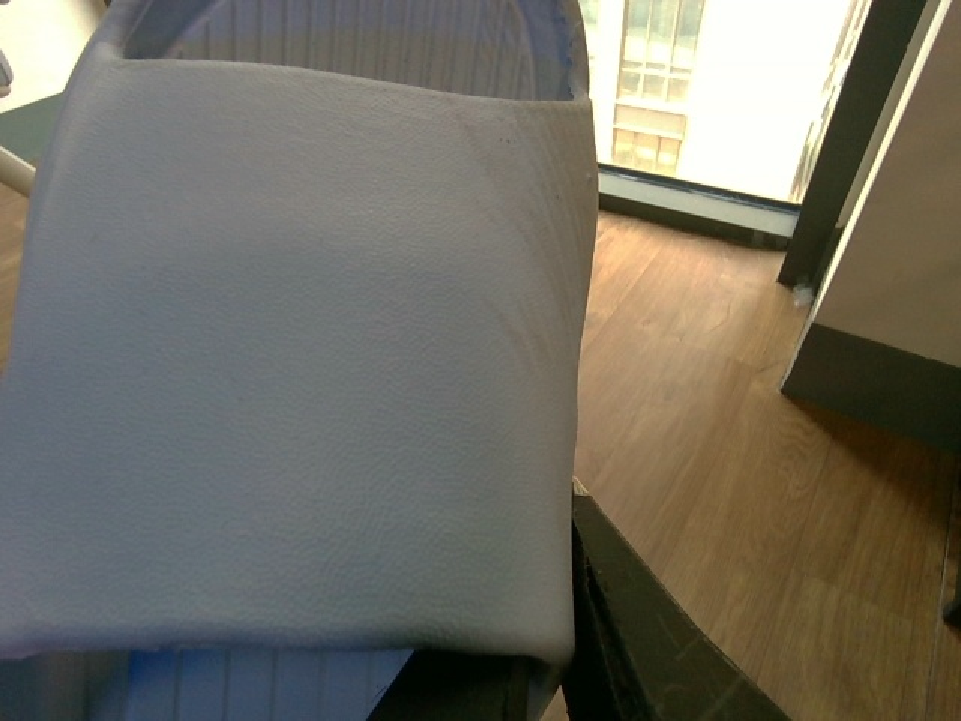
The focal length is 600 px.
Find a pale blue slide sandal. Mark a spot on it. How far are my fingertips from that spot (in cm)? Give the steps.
Where the fingertips would meet: pixel (533, 495), depth ≈ 10.2 cm
Pale blue slide sandal: pixel (302, 346), depth ≈ 6.5 cm
Ahead = object depth − fingertip depth = 6.5 − 10.2 = -3.7 cm
Right of the fingertips ≈ -2.8 cm
Down from the fingertips ≈ -2.4 cm
Distance = √(ahead² + right² + down²) = √((-3.7)² + (-2.8)² + (-2.4)²) = 5.2 cm
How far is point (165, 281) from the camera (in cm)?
6.7
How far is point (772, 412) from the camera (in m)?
0.717
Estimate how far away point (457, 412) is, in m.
0.066
